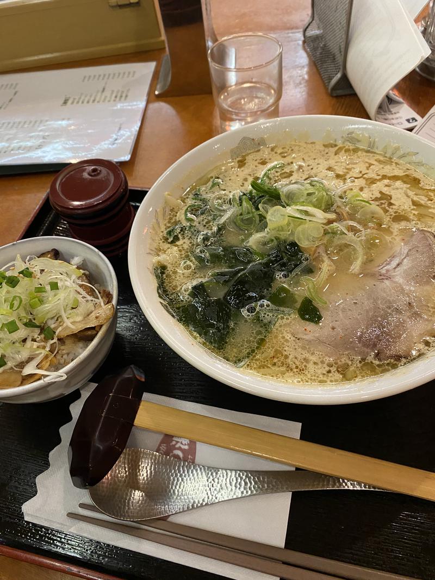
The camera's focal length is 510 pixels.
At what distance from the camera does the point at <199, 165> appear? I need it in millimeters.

367 mm.

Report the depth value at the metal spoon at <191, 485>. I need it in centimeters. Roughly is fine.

27 cm.

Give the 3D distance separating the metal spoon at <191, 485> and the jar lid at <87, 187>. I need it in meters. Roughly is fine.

0.21 m.

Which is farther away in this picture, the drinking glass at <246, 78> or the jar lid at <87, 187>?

The drinking glass.

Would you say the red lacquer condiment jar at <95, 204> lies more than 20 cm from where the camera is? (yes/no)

Yes.

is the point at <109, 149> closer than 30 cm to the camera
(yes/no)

No.

